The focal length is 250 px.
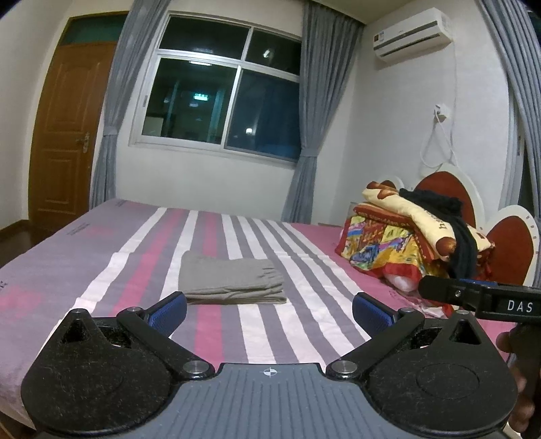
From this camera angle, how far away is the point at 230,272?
2.379 ft

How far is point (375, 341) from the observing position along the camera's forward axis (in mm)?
73

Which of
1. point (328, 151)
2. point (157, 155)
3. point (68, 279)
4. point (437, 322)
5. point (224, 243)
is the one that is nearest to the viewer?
point (437, 322)

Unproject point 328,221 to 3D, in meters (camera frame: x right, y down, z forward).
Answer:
(0.587, -0.107, 2.650)

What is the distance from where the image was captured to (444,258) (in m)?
0.759

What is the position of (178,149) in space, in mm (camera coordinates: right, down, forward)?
(-821, -721, 2048)

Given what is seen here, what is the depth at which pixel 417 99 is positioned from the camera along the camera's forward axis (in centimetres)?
147.2

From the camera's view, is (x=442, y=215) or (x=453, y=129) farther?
(x=453, y=129)

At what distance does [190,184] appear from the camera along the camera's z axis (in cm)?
215.3

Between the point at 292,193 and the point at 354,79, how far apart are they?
1475mm

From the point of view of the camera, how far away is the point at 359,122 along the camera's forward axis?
2223 millimetres

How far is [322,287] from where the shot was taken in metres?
0.830

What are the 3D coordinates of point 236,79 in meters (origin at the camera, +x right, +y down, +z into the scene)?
(-0.337, -1.439, 2.079)

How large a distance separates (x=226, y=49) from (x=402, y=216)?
217.8 cm

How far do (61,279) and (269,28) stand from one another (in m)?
2.657

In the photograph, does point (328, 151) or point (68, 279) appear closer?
point (68, 279)

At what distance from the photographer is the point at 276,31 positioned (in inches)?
77.95

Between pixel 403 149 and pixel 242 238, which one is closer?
pixel 242 238

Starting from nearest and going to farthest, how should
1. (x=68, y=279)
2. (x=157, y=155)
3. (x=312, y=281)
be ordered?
(x=68, y=279), (x=312, y=281), (x=157, y=155)

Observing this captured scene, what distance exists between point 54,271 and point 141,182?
5.535 feet

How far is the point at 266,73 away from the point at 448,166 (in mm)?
1842

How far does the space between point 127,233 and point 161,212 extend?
0.435 meters

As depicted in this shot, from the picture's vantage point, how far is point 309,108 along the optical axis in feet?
7.286
